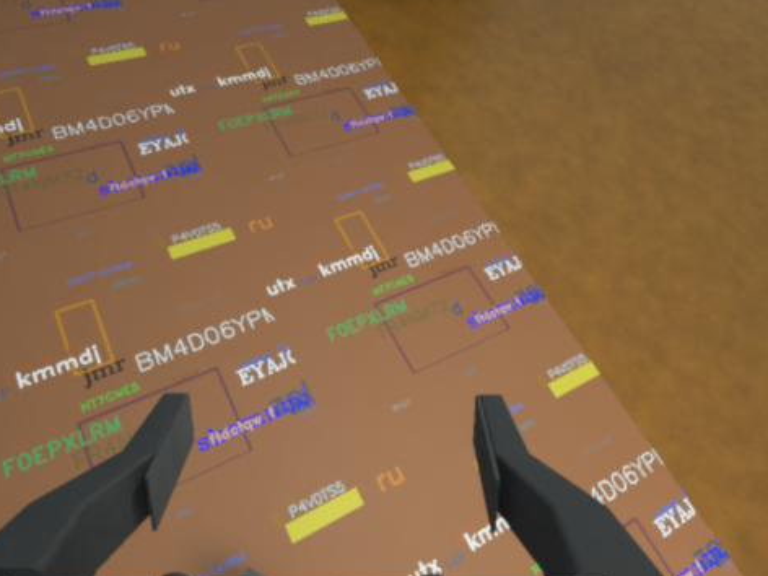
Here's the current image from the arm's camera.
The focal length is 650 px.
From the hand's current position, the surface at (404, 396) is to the right.
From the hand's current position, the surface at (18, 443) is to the left.
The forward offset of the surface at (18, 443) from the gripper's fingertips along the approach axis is 22.6 centimeters.
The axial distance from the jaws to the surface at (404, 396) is 29.7 centimeters.
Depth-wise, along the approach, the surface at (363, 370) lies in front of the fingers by 30.8 centimeters.
